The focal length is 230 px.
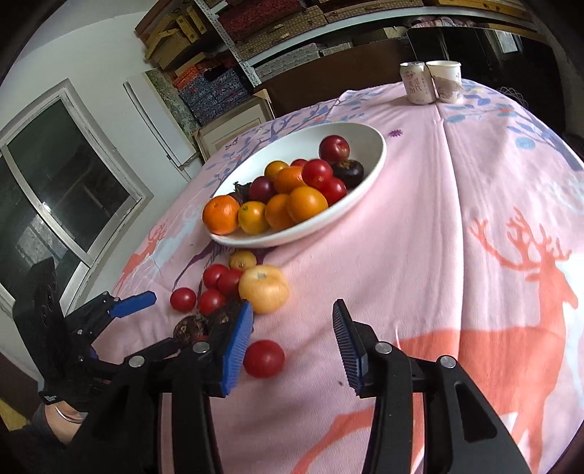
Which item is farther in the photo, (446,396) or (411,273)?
(411,273)

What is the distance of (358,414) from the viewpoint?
102 mm

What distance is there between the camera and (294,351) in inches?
6.01

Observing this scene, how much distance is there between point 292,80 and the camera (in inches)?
39.76

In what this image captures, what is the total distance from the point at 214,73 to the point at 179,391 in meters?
1.834

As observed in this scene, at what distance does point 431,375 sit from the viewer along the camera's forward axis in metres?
0.063

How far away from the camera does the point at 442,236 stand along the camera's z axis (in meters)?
0.153

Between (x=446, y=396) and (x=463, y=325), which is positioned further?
(x=463, y=325)

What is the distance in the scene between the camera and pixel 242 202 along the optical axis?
0.279 metres

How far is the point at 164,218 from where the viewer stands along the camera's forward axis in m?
0.500

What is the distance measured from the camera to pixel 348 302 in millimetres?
161

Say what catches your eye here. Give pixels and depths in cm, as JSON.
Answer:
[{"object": "red fruit", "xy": [263, 357], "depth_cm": 13.6}]

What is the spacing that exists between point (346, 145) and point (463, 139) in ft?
0.550

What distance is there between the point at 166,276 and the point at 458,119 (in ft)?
1.763

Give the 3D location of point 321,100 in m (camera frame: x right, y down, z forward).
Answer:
(0.153, -0.826, 1.052)

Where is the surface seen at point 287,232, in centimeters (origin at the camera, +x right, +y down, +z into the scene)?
(-0.5, -1.4, 19.0)

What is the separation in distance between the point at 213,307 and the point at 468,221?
241 mm

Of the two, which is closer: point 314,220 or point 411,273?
point 411,273
